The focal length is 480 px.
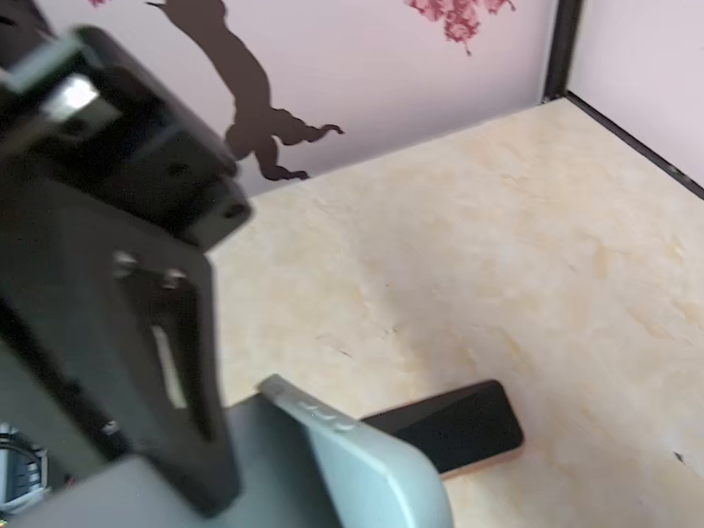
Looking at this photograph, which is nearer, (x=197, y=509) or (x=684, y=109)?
(x=197, y=509)

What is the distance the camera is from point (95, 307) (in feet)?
0.39

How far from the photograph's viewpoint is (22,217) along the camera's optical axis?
0.397 feet

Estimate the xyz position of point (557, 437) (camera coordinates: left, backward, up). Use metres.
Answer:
(-0.189, -0.407, -0.149)

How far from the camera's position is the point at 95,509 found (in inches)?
3.97

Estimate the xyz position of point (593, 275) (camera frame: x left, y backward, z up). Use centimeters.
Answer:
(-28.6, -52.7, -1.2)

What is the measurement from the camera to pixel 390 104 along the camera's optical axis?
2.542ft

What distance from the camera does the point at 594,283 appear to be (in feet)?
1.71

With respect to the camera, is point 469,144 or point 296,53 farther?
point 469,144

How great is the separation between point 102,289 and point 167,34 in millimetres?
588

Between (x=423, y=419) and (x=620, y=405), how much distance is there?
19.2 cm

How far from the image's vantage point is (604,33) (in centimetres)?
72.7

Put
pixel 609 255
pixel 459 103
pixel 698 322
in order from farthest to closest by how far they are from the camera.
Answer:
pixel 459 103, pixel 609 255, pixel 698 322

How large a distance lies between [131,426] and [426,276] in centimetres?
46.7

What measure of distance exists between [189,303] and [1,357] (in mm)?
47

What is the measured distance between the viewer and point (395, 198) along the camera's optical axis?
66.9 centimetres

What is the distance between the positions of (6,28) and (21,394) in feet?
0.33

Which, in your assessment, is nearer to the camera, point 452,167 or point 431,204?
point 431,204

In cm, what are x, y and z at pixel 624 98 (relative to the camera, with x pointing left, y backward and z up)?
(-43.7, -71.9, 24.9)

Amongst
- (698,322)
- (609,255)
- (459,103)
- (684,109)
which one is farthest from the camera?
(459,103)

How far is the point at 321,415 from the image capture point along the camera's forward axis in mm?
133

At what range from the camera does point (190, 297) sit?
0.16 meters

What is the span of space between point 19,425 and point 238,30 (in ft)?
2.01
